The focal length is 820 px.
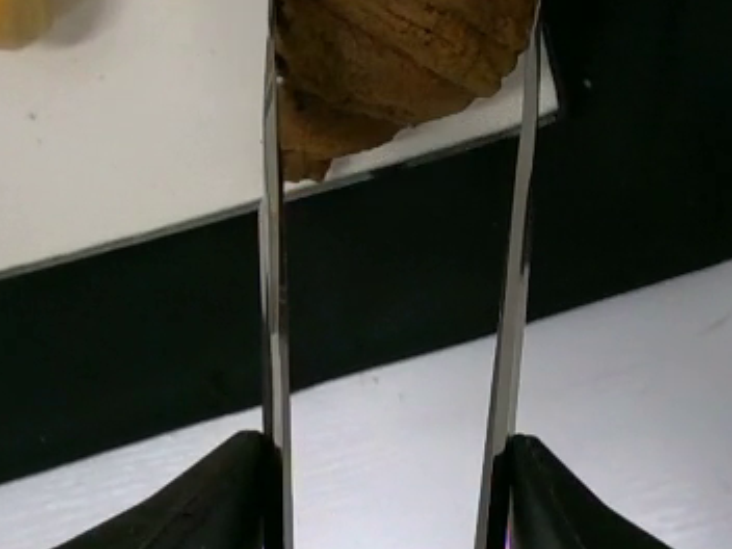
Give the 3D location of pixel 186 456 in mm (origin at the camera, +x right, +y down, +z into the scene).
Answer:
(-63, 64, 287)

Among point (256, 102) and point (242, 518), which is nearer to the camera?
point (242, 518)

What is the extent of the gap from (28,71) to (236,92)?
0.215 ft

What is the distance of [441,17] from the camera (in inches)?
7.55

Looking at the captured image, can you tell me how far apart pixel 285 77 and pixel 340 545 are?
164mm

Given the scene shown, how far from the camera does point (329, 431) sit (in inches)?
11.10

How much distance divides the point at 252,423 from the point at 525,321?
99mm

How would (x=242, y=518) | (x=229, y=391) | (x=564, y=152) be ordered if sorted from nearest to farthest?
(x=242, y=518), (x=564, y=152), (x=229, y=391)

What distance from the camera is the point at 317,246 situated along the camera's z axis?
10.28 inches

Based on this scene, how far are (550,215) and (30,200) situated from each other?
16.2 centimetres

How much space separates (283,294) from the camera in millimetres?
263

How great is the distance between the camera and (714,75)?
0.811 ft

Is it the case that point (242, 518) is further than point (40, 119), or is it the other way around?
point (40, 119)

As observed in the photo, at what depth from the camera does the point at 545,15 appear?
25.0 centimetres

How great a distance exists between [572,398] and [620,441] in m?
0.023

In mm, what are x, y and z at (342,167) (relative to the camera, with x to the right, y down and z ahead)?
(-7, -32, 253)

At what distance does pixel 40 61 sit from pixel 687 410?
0.780ft

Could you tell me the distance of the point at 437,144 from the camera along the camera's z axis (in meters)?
0.247

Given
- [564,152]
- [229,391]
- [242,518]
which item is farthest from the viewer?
[229,391]

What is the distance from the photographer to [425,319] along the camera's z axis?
262mm

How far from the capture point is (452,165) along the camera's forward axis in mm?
254

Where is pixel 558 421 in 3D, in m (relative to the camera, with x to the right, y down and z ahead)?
(0.066, 0.051, 0.275)

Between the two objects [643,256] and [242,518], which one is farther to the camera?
[643,256]
